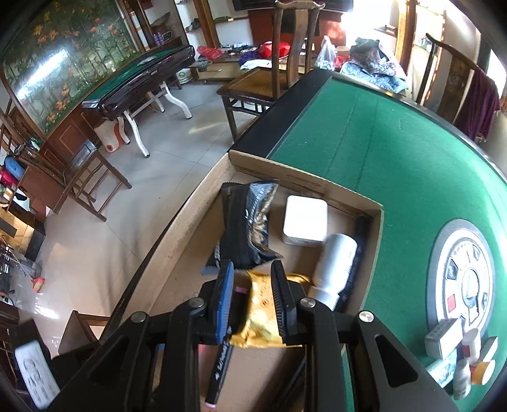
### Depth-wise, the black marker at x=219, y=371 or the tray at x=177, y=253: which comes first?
The black marker

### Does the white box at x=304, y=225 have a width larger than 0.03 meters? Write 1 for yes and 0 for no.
1

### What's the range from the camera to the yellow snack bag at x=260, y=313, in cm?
15.7 centimeters

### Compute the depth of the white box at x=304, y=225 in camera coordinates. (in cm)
19.8 centimeters

